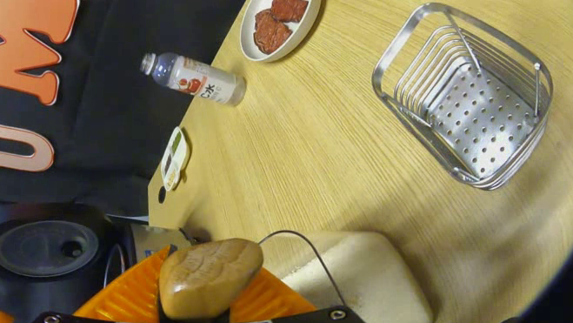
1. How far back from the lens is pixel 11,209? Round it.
24 cm.
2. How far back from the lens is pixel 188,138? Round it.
73 cm.
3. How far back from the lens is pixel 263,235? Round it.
39 cm.
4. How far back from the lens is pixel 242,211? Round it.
45 cm.
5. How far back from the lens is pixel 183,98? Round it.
76 cm.
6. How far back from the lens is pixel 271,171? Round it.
41 cm.
